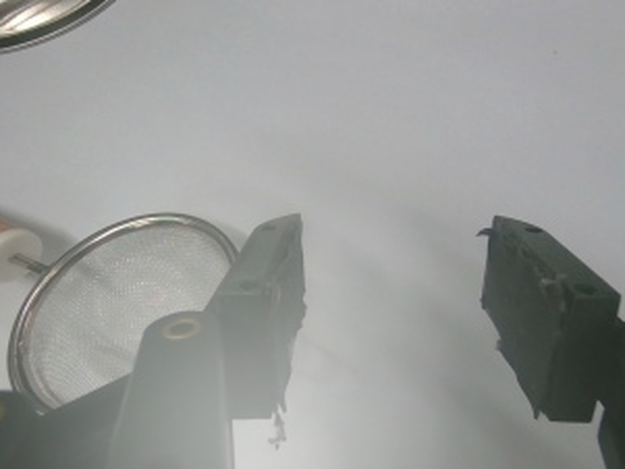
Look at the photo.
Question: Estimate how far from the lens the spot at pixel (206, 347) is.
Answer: Around 6.6 cm

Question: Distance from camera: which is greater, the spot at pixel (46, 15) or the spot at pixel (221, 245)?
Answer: The spot at pixel (46, 15)

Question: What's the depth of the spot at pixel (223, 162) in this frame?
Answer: Around 19.2 cm

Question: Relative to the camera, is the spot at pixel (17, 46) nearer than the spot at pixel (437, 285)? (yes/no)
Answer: No

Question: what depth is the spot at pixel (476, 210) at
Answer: Around 16.6 cm

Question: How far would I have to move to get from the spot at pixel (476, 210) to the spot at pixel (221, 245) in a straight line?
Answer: Around 9.6 cm

